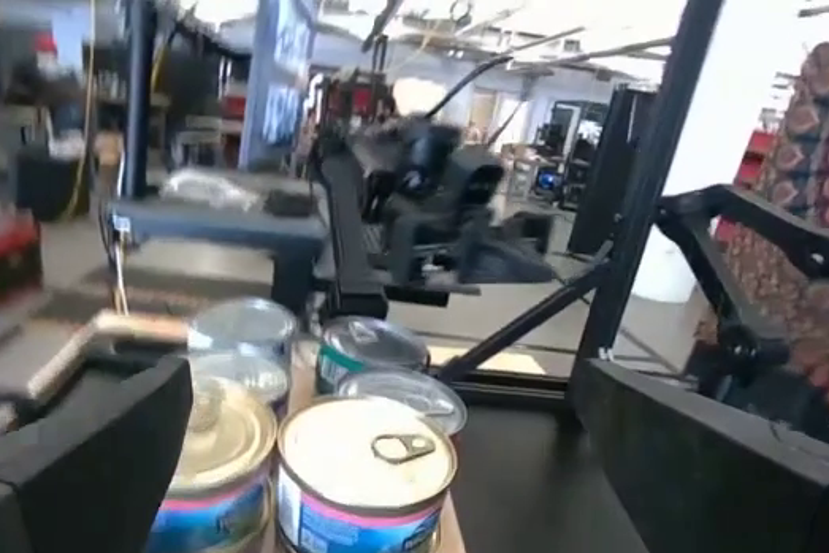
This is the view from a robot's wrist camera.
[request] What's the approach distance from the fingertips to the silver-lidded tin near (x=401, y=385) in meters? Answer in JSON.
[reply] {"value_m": 0.208}
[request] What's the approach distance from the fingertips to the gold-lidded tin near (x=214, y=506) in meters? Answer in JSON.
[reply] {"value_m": 0.080}
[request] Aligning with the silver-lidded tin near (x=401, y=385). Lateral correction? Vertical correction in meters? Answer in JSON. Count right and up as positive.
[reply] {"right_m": 0.030, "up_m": -0.124}
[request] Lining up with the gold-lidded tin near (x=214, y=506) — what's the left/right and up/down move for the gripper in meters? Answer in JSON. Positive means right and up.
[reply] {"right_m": -0.065, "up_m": -0.108}
